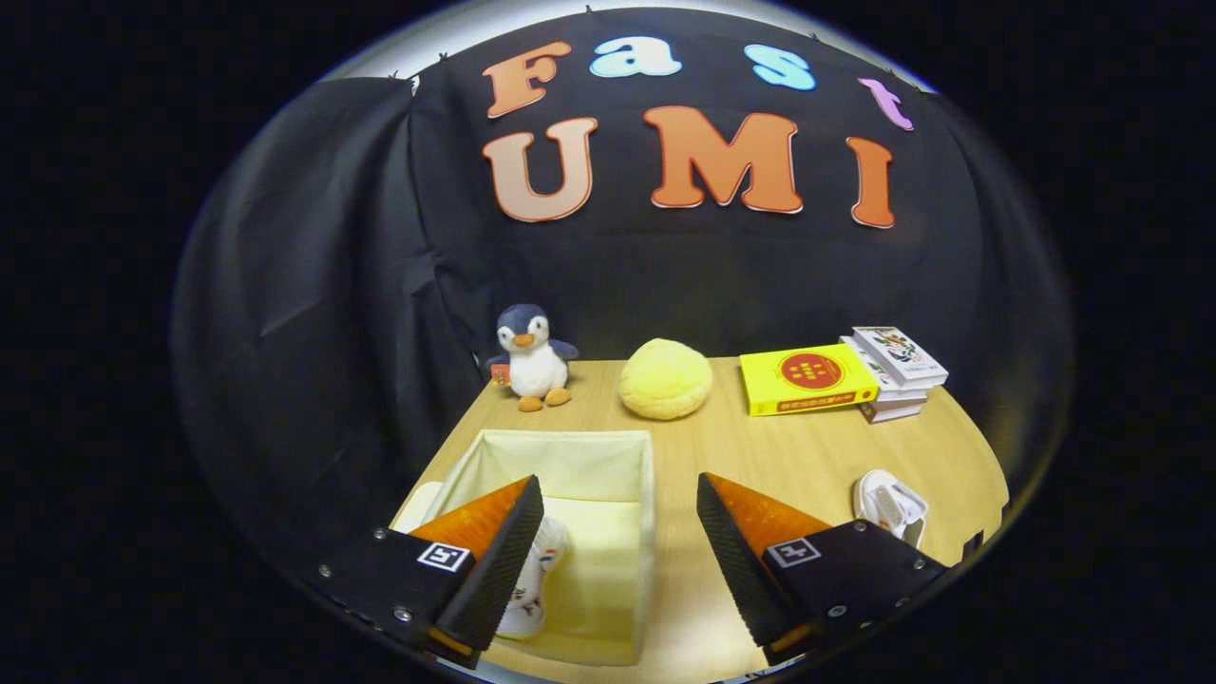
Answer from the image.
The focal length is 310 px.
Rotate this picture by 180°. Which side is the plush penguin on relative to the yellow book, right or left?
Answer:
right
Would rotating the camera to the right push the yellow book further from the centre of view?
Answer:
no
